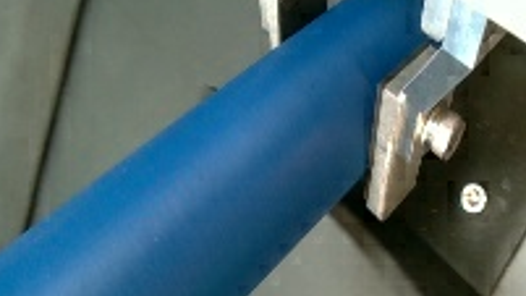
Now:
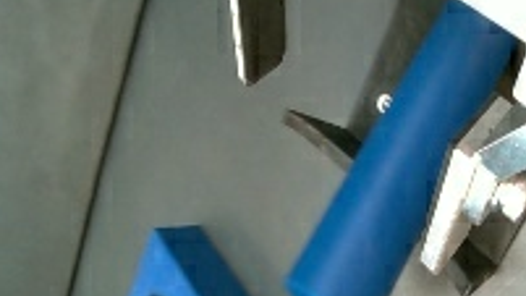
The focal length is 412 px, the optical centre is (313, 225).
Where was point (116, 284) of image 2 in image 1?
out of view
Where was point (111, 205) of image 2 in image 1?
[51, 214]
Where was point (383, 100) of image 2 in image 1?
hidden
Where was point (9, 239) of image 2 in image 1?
out of view
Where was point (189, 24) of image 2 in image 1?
[134, 5]
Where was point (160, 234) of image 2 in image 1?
hidden
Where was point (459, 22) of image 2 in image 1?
out of view
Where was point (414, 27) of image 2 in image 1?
out of view
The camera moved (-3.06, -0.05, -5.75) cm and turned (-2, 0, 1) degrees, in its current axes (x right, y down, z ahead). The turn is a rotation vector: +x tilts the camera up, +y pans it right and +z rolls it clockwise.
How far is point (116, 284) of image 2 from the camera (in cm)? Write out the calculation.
Match in image 1: out of view, so can't triangulate
Depth by eye ≈ 44.8 cm
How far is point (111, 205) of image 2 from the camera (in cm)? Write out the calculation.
Match in image 1: (51, 214)
Lens distortion: small
With the camera's turn undone = (51, 214) rotated by (2, 0, -1) degrees = (50, 204)
Shift in x = 50 - 111 = -61 px
Pixels from centre = 50 - 313 = -263 px
Depth = (focal length × move right - pixels from centre × move ahead) / shift = (412 × (-3.06) - (-263) × (-5.75)) / (-61) = (-1260.72 - 1512.25) / (-61) = -2772.97 / (-61) = 45.5 cm
